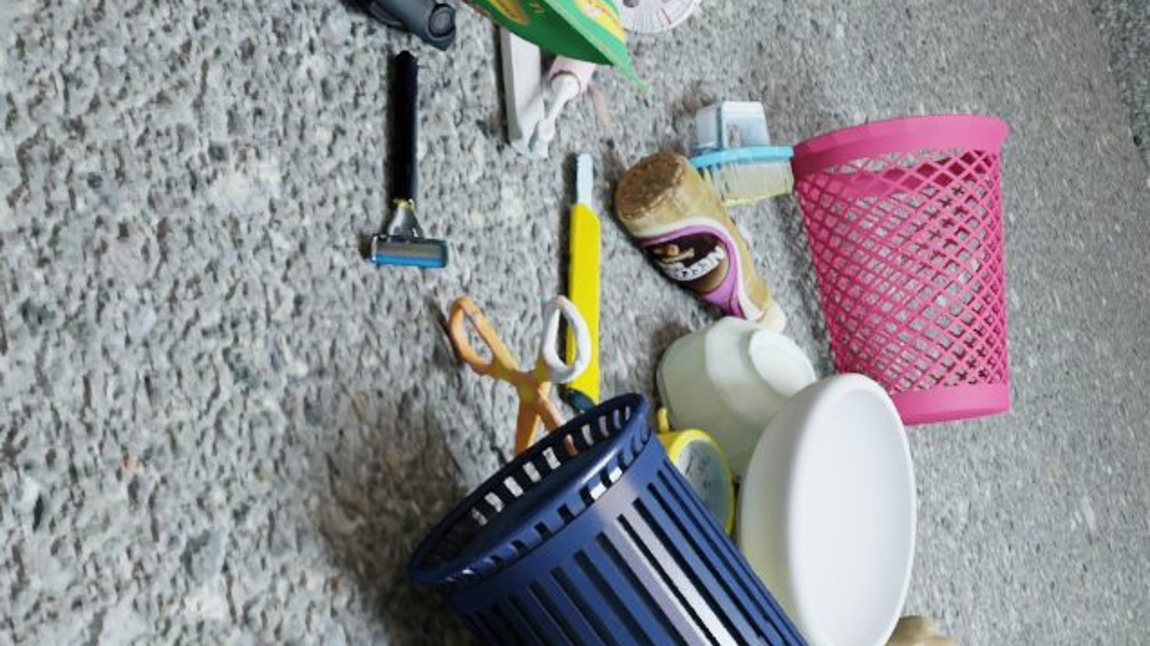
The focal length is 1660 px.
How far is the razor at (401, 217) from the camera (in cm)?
89.7
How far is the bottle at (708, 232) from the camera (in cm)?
113.8
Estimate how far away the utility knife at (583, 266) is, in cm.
102.6
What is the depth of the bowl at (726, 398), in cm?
108.6
